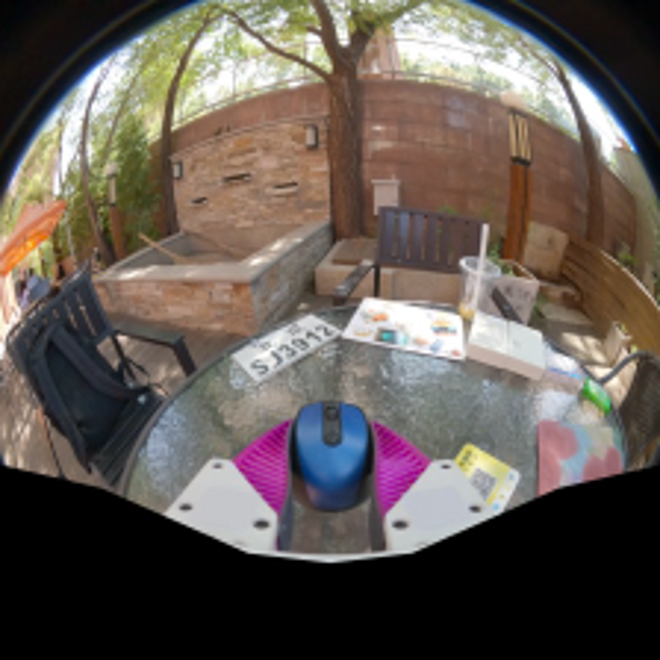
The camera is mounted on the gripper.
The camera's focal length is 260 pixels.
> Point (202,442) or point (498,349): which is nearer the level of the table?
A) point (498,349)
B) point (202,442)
B)
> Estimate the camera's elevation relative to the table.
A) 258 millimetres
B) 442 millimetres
A)
